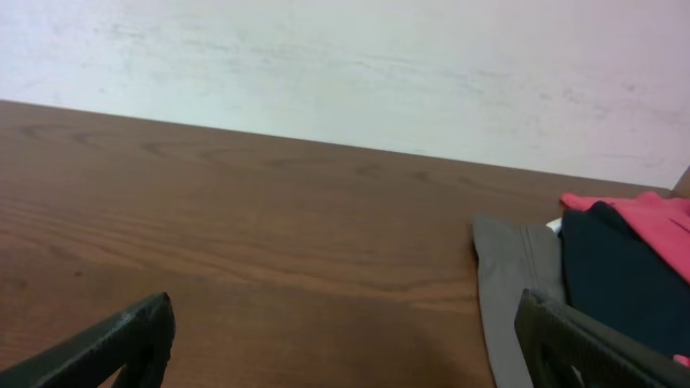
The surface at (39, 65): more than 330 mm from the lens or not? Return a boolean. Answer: true
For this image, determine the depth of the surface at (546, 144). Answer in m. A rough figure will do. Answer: Depth: 0.57 m.
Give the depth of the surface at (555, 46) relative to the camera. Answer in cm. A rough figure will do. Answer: I'd say 50 cm.
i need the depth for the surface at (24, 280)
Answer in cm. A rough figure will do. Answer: Maybe 30 cm.
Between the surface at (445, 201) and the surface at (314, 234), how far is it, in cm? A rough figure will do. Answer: Roughly 21 cm in a straight line.
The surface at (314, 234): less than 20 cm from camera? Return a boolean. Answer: false
